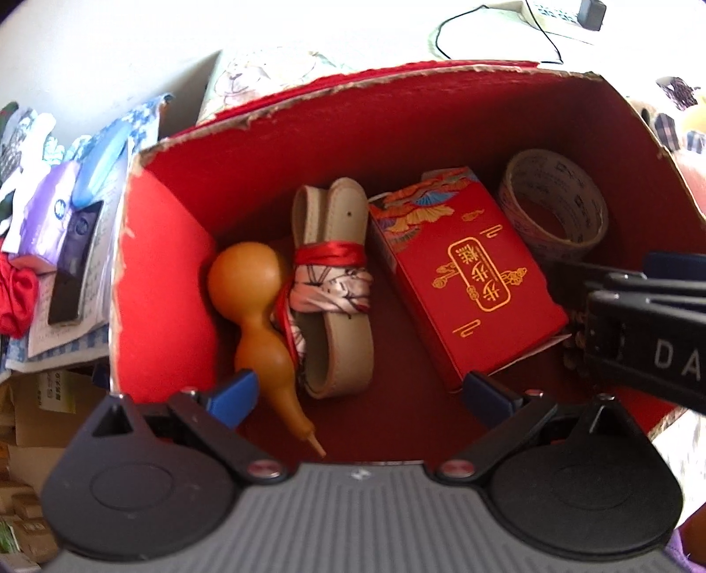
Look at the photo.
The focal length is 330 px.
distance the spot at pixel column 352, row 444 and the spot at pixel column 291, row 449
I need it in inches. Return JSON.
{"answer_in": 1.6}
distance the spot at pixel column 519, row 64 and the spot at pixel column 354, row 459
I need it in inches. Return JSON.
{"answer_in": 10.4}
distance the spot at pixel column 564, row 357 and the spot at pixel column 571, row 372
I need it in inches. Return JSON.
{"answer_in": 0.6}
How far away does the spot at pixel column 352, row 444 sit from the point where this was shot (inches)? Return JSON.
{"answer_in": 7.7}
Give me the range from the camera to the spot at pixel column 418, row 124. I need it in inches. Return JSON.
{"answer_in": 6.8}
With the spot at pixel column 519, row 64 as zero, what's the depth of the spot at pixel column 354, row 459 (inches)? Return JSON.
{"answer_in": 2.1}
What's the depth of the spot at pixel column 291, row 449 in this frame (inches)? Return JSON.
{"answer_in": 7.7}
